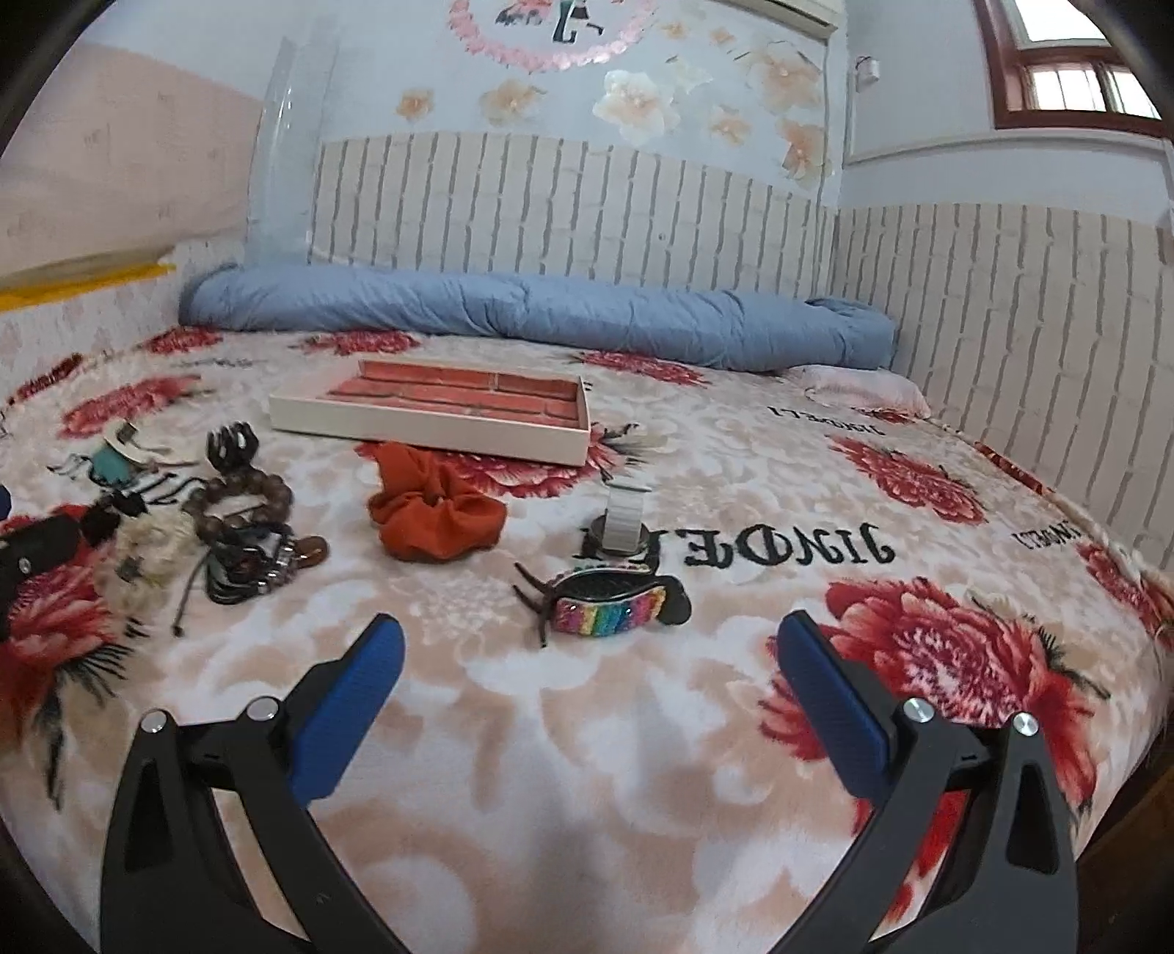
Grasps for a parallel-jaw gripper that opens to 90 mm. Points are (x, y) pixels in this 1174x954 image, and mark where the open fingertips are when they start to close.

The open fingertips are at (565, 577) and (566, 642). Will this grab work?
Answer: Yes

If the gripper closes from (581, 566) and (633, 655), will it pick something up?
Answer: Yes

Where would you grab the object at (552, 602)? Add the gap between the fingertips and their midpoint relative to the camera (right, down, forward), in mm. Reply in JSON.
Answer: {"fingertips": [[557, 567], [690, 641]], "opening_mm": 86, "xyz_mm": [16, 63, 229]}

